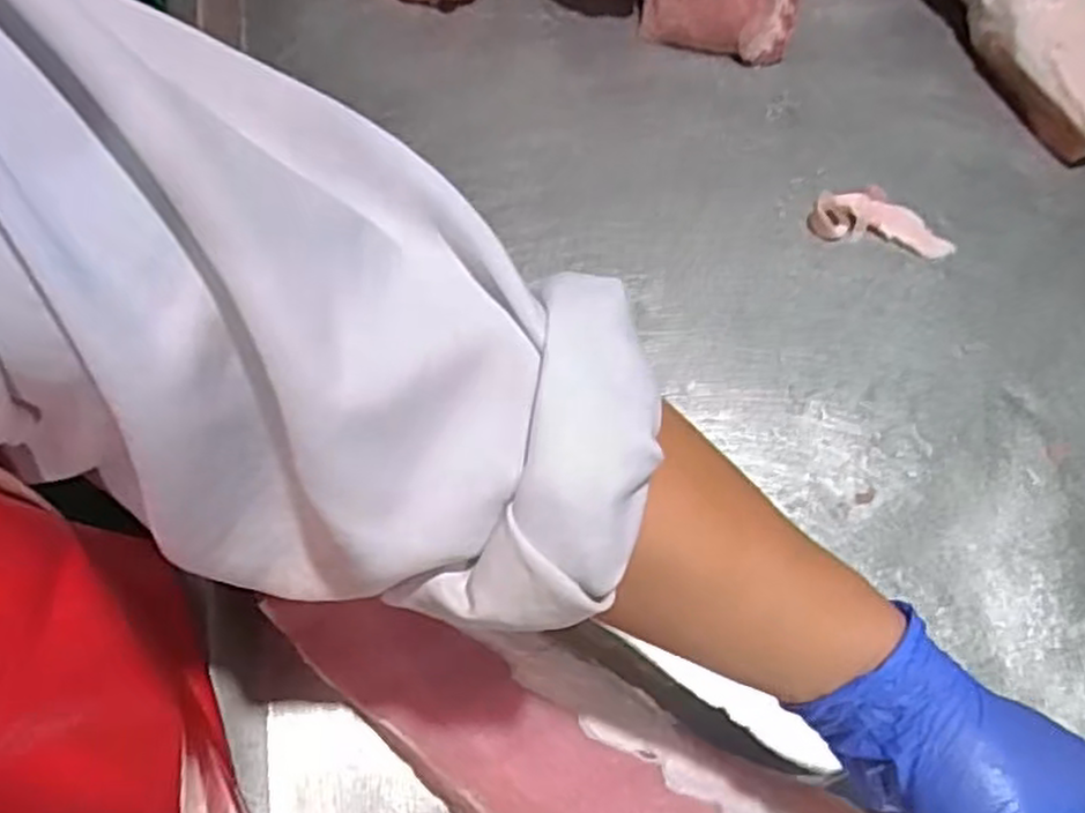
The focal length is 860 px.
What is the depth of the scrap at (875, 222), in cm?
63.5
